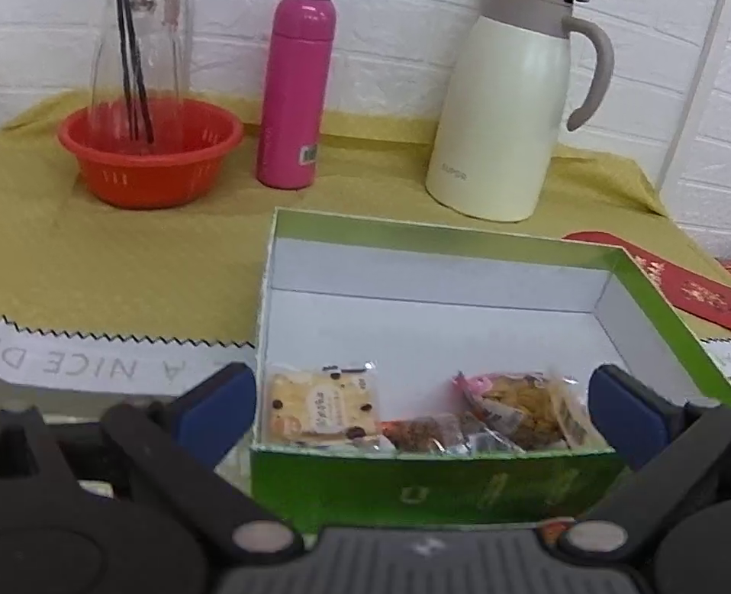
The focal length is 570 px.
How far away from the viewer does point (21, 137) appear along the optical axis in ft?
1.78

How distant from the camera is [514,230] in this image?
59.4 centimetres

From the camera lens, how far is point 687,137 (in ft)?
2.29

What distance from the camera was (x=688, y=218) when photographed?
79.0 cm

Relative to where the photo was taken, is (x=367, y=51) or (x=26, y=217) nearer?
(x=26, y=217)

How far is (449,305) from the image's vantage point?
17.25 inches

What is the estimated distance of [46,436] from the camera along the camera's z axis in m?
0.08

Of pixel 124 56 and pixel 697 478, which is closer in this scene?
pixel 697 478

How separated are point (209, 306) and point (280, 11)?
11.32 inches

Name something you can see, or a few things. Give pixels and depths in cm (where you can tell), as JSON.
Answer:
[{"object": "pink bottle", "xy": [297, 87], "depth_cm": 51.8}, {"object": "cream thermos jug", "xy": [512, 98], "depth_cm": 52.6}, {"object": "glass carafe", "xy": [138, 54]}, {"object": "orange basket", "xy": [149, 165], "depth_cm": 43.6}, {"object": "pink-edged pack", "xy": [521, 401], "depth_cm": 29.5}, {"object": "red envelope", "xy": [682, 288], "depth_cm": 52.8}]

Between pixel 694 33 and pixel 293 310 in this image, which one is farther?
pixel 694 33

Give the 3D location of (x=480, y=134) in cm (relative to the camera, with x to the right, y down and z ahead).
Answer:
(11.6, -16.5, 55.4)

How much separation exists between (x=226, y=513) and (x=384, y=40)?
60.3 cm

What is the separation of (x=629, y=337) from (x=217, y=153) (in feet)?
1.22

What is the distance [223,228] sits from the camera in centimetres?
48.1

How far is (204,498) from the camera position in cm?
7.2

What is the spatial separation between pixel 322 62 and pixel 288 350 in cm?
29.6

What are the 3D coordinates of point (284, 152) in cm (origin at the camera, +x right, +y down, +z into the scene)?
(-8.2, -14.2, 55.2)
